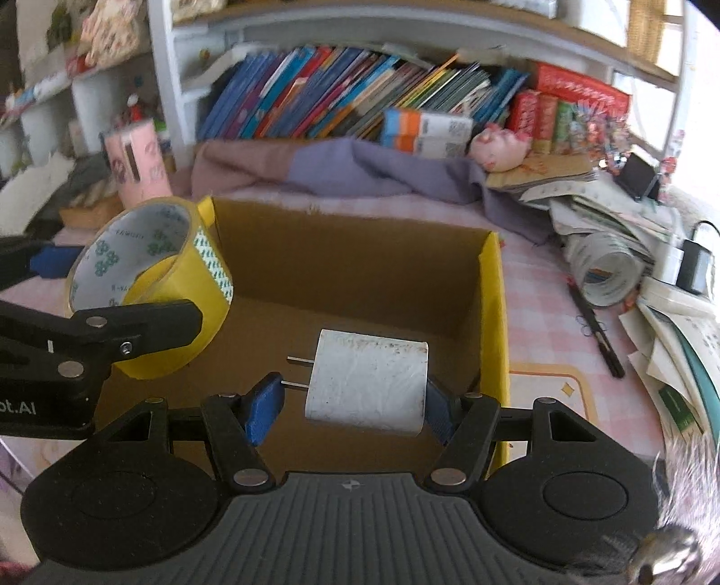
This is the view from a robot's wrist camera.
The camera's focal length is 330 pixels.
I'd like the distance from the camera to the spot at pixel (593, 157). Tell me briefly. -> I'd say 41 centimetres.
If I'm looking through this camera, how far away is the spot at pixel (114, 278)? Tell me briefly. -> Maybe 16 centimetres.
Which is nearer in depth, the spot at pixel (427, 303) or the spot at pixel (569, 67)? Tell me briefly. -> Looks like the spot at pixel (427, 303).
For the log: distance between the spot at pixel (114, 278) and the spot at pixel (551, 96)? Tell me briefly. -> 68 centimetres
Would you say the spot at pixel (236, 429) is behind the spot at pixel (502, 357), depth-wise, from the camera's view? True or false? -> false
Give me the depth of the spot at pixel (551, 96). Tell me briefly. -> About 45 centimetres from the camera.
